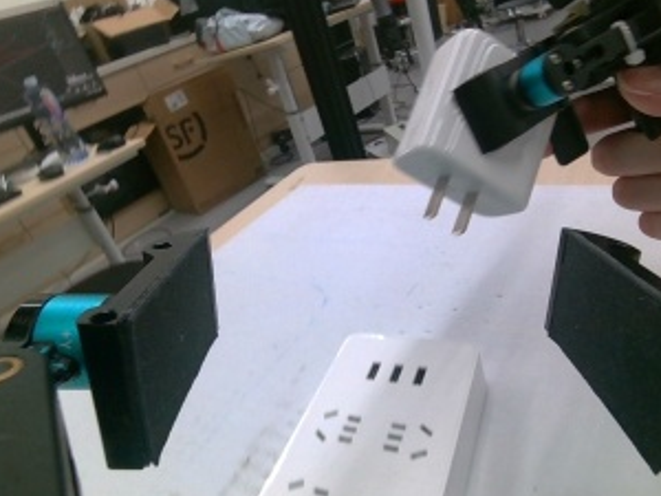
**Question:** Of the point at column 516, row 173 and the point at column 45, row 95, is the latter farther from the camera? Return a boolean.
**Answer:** true

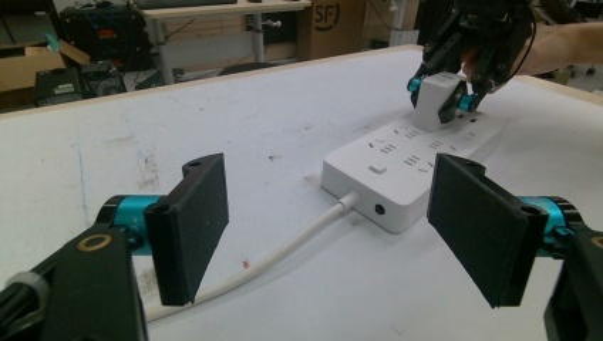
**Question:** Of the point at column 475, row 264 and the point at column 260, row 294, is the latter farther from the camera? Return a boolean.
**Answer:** true

